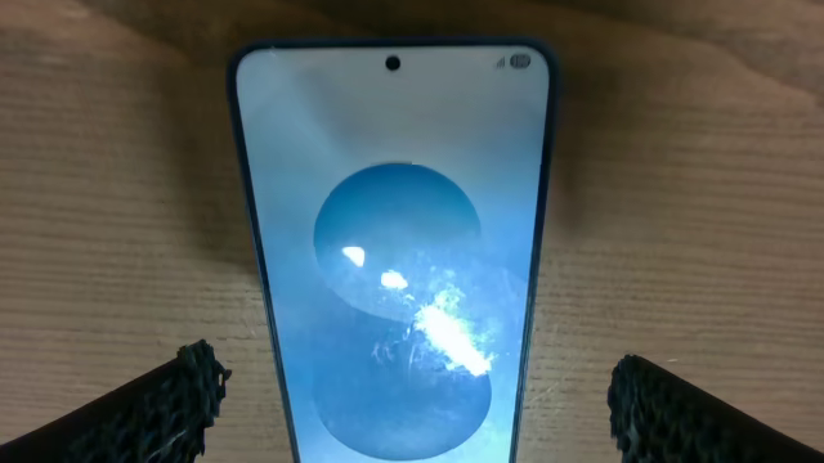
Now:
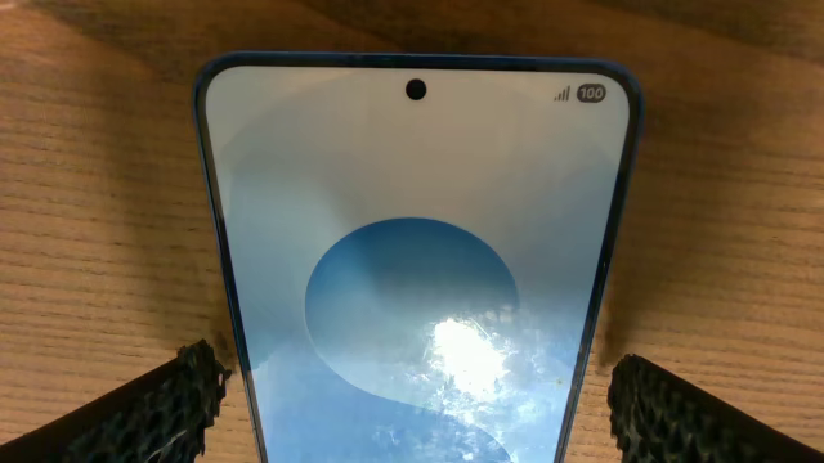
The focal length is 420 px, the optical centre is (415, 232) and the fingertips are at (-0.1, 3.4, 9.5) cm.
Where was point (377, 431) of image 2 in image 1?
[375, 348]
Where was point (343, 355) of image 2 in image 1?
[345, 281]
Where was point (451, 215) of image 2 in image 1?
[423, 159]
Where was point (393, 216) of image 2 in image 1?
[380, 162]
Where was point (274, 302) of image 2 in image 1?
[291, 238]
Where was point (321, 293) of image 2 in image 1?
[327, 229]
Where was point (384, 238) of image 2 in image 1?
[374, 180]
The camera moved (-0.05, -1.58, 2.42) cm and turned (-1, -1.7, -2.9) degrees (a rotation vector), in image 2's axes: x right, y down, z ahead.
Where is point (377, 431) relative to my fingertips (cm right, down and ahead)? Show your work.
Match in image 1: (375, 348)
Lens distortion: small
Without the rotation = (375, 348) rotated by (1, 1.7, 2.9) degrees = (382, 338)
Shift in y = 338 − 431 = -93 px
Pixels from centre = 338 − 232 = 106 px
Depth = (focal length × move down − pixels from centre × move ahead) / shift = (420 × (-1.58) − 106 × 2.42) / (-93) = (-663.6 − 256.52) / (-93) = -920.12 / (-93) = 9.9 cm
Right of the camera = (x − centre x) × depth / focal length = (377 − 415) × 9.9 / 420 = -0.9 cm
Down from the camera = (y − centre y) × depth / focal length = (431 − 232) × 9.9 / 420 = 4.7 cm
Offset = (right, down, depth) − fingertips = (-0.9, 4.7, 9.9) − (-0.1, 3.4, 9.5) = (-0.8, 1.3, 0.4) cm
If I closed now, would that point be between the fingertips? maybe
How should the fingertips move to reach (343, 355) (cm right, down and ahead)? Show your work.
Match in image 1: (345, 281)
Lens distortion: small
Without the rotation = (345, 281) rotated by (1, 1.7, 2.9) degrees = (356, 270)
Shift in y = 270 − 355 = -85 px
Pixels from centre = 270 − 232 = 38 px
Depth = (focal length × move down − pixels from centre × move ahead) / shift = (420 × (-1.58) − 38 × 2.42) / (-85) = (-663.6 − 91.96) / (-85) = -755.56 / (-85) = 8.9 cm
Right of the camera = (x − centre x) × depth / focal length = (343 − 415) × 8.9 / 420 = -1.5 cm
Down from the camera = (y − centre y) × depth / focal length = (355 − 232) × 8.9 / 420 = 2.6 cm
Offset = (right, down, depth) − fingertips = (-1.5, 2.6, 8.9) − (-0.1, 3.4, 9.5) = (-1.4, -0.8, -0.6) cm
If I closed now, would that point be between the fingertips? yes
